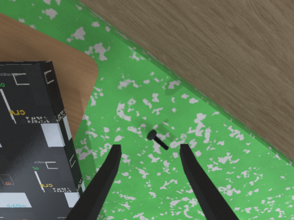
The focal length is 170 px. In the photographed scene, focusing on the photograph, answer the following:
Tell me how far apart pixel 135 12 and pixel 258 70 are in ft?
2.63

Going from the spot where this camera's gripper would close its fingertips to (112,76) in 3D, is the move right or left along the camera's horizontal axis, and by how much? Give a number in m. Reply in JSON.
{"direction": "left", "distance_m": 0.028}

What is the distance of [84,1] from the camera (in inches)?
34.26

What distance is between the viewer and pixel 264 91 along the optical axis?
1072 mm

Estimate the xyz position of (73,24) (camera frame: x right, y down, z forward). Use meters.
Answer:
(-0.048, -0.056, 0.109)

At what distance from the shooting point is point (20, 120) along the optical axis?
0.409 ft

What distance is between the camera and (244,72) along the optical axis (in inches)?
40.24

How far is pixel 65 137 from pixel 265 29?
45.72 inches

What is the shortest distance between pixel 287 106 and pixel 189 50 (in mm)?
786

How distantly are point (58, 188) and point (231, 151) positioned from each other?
165mm

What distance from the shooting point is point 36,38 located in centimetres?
11.3

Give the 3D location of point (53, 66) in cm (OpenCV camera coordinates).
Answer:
(-6.8, -3.2, 12.1)

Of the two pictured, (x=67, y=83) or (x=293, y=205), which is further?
(x=293, y=205)

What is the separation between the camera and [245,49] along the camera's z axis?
96.3cm

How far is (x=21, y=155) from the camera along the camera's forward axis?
139mm

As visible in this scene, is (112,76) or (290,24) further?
(290,24)

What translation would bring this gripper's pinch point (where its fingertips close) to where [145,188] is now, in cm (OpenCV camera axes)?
(-0.4, 5.5, 5.8)

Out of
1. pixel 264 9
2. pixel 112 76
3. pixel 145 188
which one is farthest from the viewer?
pixel 264 9

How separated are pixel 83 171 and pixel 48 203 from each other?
4.8 cm

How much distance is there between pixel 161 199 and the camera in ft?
0.60

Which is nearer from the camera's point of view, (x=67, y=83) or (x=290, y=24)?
(x=67, y=83)

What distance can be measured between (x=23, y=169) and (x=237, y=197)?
21.3cm

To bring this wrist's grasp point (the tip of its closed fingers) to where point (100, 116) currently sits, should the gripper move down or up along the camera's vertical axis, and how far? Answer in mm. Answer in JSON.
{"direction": "up", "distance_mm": 22}

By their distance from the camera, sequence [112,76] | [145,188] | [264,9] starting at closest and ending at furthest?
1. [112,76]
2. [145,188]
3. [264,9]

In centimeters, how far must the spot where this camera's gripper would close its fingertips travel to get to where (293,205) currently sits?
19.1

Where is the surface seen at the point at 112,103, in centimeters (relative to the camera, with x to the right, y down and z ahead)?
(-2.8, -0.6, 13.3)

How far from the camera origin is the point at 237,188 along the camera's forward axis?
17.3 centimetres
